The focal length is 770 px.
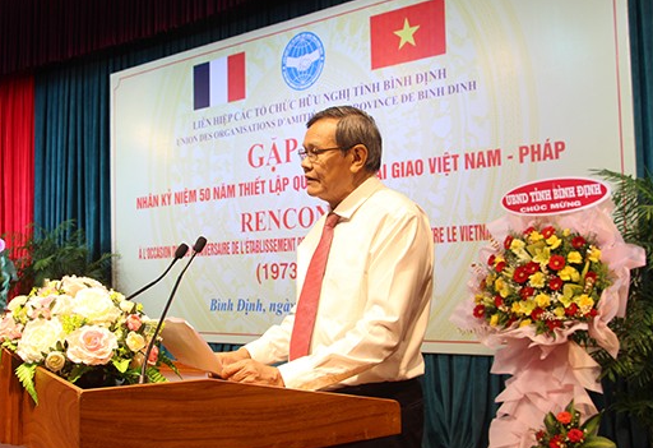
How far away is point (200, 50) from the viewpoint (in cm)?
558

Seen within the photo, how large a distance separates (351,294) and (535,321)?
3.83 feet

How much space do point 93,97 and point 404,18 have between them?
128 inches

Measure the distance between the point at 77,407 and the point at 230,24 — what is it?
4.81 meters

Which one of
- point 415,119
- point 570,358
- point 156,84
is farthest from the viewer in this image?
point 156,84

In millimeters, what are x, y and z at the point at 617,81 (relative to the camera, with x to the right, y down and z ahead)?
(1362, -668, 3603)

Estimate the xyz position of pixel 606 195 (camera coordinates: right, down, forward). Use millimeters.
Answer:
(1021, -102, 2815)

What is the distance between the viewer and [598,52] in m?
3.67

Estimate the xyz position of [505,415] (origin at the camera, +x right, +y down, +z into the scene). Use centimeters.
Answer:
(79, 84, 339)

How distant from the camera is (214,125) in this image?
214 inches

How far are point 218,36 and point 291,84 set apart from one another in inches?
40.6

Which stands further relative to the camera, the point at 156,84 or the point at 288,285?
the point at 156,84

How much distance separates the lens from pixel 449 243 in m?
4.14

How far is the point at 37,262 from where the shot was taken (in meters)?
6.16

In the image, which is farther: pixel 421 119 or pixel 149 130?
pixel 149 130

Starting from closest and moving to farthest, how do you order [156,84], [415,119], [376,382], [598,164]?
[376,382] < [598,164] < [415,119] < [156,84]

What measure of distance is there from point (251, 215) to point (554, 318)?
2.74 metres

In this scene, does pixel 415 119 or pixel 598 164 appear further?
pixel 415 119

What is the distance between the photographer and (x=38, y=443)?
1.34 metres

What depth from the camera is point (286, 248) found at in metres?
4.90

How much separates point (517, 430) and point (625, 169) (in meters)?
1.36

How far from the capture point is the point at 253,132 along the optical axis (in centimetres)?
516

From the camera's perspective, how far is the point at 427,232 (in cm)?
191
